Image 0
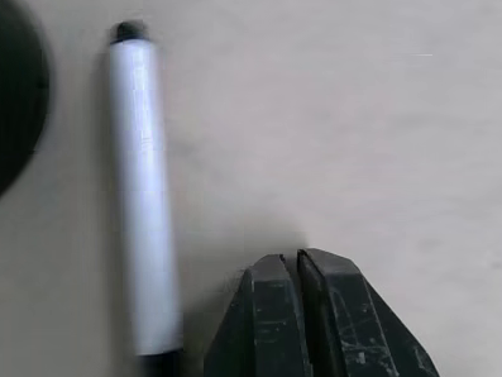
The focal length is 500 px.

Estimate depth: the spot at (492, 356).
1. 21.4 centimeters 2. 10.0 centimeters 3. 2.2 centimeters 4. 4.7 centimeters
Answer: 2.
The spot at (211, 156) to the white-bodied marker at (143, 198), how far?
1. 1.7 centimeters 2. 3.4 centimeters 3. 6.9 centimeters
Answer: 1.
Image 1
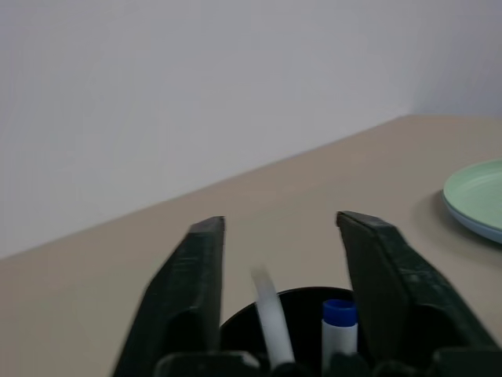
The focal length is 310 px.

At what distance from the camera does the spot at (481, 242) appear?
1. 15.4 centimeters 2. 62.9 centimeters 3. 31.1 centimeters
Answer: 3.
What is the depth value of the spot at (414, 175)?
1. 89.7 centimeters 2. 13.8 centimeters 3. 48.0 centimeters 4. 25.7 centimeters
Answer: 3.
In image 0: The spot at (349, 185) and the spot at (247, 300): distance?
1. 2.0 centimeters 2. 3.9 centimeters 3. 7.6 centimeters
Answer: 2.
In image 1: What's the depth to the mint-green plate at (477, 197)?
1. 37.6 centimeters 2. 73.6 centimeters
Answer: 1.
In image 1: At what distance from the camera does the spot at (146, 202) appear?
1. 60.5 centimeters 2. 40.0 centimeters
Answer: 1.
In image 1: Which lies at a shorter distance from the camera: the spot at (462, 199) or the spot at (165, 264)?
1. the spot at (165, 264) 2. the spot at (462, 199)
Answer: 1.
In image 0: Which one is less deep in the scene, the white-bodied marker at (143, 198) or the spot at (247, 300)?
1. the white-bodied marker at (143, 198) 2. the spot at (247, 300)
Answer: 2.
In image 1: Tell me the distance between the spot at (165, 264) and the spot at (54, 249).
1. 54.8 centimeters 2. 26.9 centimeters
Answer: 1.
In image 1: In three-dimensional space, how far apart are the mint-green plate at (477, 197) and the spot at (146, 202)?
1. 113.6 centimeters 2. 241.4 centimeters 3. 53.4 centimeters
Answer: 3.
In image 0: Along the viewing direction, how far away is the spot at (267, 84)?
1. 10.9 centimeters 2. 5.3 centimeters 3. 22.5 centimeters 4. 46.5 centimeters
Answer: 1.
